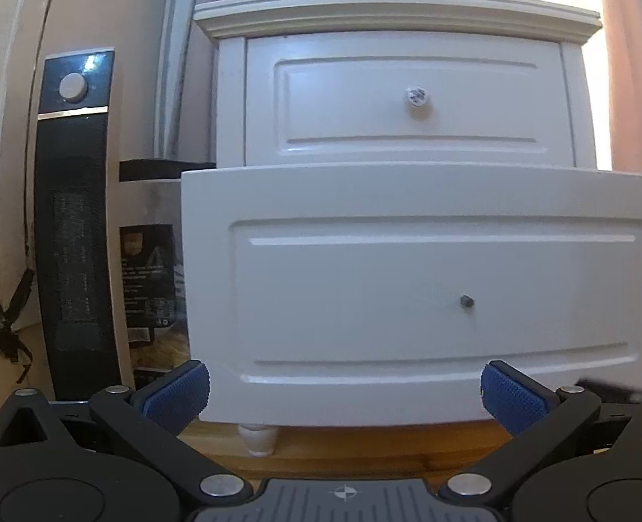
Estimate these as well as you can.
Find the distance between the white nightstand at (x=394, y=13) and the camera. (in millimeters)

Depth: 422 millimeters.

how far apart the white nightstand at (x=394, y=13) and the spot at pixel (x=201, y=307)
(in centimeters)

Around 38.4 centimeters.

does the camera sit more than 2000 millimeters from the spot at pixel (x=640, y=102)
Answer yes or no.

No.

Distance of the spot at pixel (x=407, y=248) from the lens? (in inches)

Its depth is about 10.8 inches.

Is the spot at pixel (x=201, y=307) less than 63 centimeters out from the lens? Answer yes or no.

Yes.

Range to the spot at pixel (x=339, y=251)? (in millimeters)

Maybe 279 millimeters.

